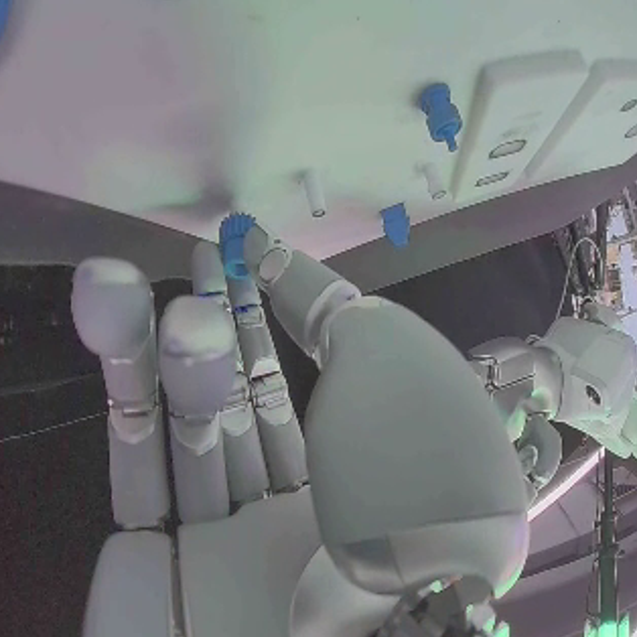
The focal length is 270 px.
Depth-wise, the surface at (x=240, y=191) or the surface at (x=173, y=262): which comes first? the surface at (x=240, y=191)
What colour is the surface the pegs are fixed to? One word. White
How far do you reckon the surface at (x=433, y=78) is from the thin white pin at (x=313, y=193)? 7.2 centimeters
How far into the scene is the surface at (x=335, y=78), counting from the camera? 8.4 centimeters
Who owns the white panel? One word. Unknown
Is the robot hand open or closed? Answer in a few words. Partly closed, pinching a blue part
What's the straight distance from the surface at (x=240, y=191) over to the surface at (x=323, y=177)? 4.7 centimeters
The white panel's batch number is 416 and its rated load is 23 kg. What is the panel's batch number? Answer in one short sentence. The panel's batch number is 416.
